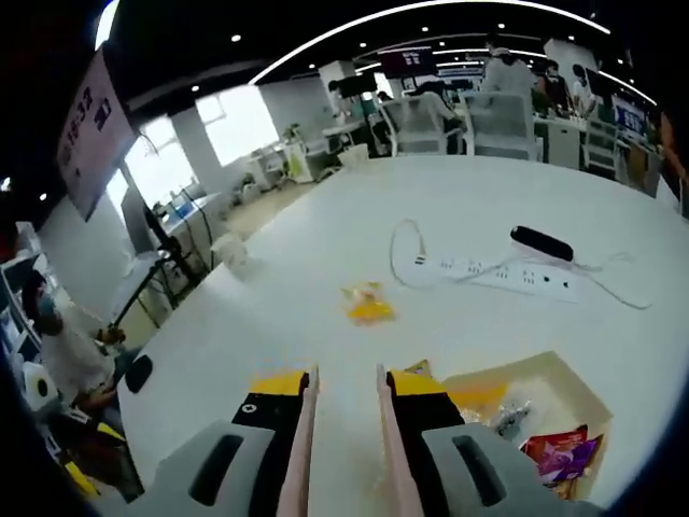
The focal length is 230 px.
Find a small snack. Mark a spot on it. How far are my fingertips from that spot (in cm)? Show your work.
Where the fingertips would meet: at (367, 359), depth ≈ 12.8 cm
Small snack: at (369, 309), depth ≈ 28.0 cm
Ahead = object depth - fingertip depth = 28.0 - 12.8 = 15.2 cm
Right of the fingertips ≈ 1.5 cm
Down from the fingertips ≈ -0.2 cm
Straight-line distance = sqrt(ahead^2 + right^2 + down^2) = sqrt(15.2^2 + 1.5^2 + (-0.2)^2) = 15.3 cm
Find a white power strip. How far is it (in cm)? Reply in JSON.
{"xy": [520, 277], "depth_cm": 24.9}
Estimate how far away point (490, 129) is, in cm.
103.9
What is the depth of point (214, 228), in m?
1.959
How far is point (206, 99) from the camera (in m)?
3.075
